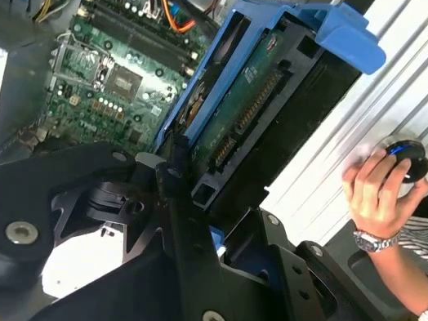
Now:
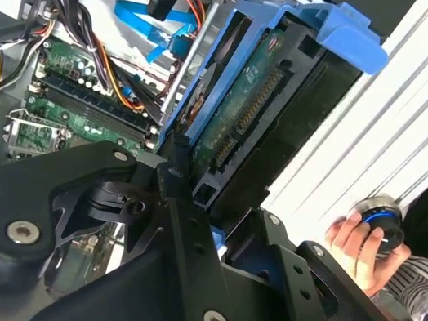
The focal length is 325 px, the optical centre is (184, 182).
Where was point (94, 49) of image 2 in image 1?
out of view
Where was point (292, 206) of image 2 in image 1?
[318, 143]
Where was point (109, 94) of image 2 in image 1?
[155, 17]
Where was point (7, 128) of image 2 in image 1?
[54, 53]
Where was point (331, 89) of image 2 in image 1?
on the gripper
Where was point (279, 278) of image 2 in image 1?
on the gripper
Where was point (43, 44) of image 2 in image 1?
out of view
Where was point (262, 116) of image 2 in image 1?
moved
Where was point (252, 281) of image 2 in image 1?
on the gripper
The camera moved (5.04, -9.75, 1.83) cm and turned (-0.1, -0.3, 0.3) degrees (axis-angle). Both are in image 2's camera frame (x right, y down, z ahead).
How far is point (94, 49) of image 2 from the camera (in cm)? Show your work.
Same point in image 1: out of view, so can't triangulate
Depth by eye ≈ 30.5 cm
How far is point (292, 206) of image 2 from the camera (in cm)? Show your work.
Same point in image 1: (318, 143)
Lens distortion: small
Without the rotation = (318, 143) rotated by (0.1, 0.3, -0.3) degrees = (320, 142)
Parallax in y = 142 - 206 = -64 px
Pixels from centre = 142 - 182 = -40 px
Depth = (focal length · move down - pixels from centre · move ahead) / parallax = (325 · (-9.75) - (-40) · 1.83) / (-64) = (-3168.75 - (-73.2)) / (-64) = -3095.55 / (-64) = 48.4 cm
